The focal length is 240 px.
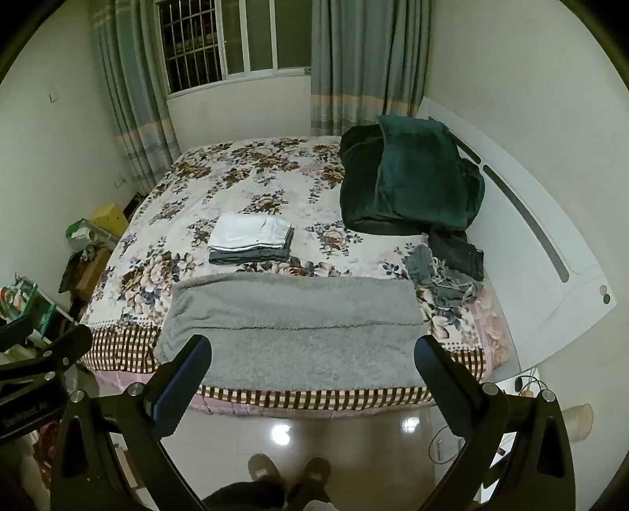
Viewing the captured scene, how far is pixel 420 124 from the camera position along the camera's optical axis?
977mm

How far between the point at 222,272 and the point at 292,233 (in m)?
0.325

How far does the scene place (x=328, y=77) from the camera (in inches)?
54.89

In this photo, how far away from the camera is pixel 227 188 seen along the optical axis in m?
1.235

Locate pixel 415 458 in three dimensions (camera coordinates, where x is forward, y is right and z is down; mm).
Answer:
(773, 477, 900)

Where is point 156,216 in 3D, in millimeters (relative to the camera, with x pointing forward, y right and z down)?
(1111, -871, -270)

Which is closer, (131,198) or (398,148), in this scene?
(398,148)

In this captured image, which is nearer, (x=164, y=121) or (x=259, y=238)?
(x=259, y=238)

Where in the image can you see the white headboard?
(543, 244)

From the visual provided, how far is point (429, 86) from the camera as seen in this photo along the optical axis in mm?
1280

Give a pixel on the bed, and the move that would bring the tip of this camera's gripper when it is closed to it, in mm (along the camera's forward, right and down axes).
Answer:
(197, 189), offset (1120, -684, -485)

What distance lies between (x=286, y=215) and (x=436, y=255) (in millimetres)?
669

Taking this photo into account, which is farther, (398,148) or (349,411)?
(398,148)

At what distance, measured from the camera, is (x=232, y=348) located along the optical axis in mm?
672

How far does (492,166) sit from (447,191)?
0.307 metres

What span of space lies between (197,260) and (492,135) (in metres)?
1.449

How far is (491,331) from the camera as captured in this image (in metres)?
0.687

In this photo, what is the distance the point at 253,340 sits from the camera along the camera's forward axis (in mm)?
692

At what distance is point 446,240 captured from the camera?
900 millimetres
